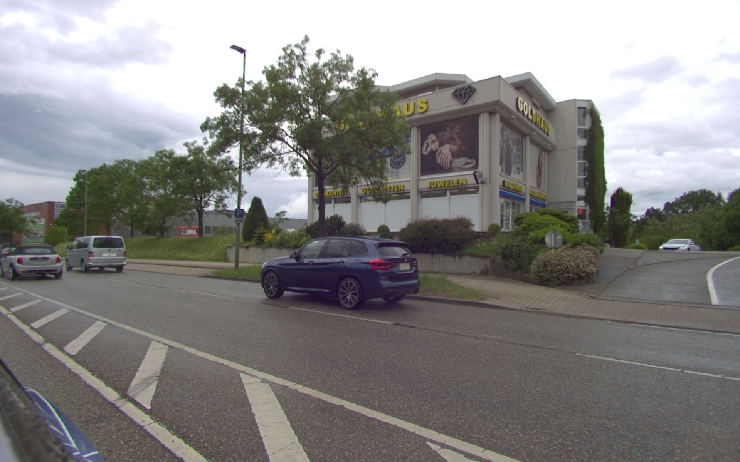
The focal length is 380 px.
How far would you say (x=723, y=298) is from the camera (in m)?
8.81

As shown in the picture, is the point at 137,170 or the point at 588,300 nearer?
the point at 588,300

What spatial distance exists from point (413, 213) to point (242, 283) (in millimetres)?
13868

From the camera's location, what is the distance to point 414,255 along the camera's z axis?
7837mm

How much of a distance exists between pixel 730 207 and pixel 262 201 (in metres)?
76.6

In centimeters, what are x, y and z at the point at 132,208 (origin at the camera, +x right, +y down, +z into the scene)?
(-3212, -282, 5318)

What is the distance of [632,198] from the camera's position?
112 feet

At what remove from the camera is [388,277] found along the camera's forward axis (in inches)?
318

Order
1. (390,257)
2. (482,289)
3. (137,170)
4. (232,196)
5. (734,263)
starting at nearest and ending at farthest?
(390,257) < (482,289) < (734,263) < (232,196) < (137,170)

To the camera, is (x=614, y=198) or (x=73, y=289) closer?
(x=73, y=289)

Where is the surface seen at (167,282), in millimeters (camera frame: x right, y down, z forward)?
(-7848, 2036, 15362)

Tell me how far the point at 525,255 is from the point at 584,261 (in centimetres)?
298

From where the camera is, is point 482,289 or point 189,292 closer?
point 482,289

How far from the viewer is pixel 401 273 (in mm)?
7740

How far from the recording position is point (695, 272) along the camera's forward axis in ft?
39.1

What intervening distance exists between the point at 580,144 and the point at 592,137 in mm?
1033

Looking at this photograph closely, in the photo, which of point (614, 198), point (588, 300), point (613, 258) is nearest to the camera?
point (588, 300)

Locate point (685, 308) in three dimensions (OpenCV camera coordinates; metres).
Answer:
(6.88, 1.64, 8.24)

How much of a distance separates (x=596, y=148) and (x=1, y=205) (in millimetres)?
78926

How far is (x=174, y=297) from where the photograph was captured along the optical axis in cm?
1078

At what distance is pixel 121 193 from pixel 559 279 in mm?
54164

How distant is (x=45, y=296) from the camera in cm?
1078

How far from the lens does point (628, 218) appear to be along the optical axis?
104 feet
